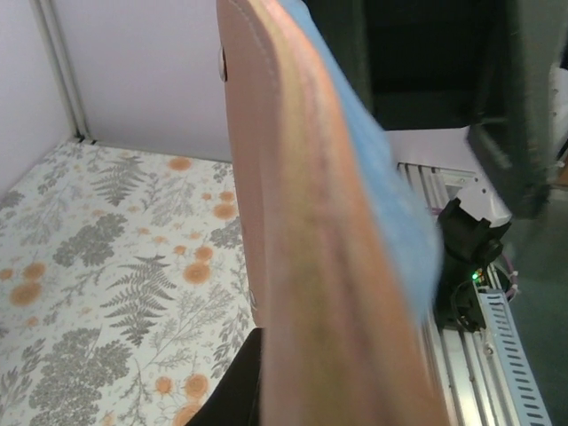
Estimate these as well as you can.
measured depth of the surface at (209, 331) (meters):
0.522
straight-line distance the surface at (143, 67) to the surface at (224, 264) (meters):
0.451
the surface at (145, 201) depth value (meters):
0.702
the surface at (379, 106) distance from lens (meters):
0.162
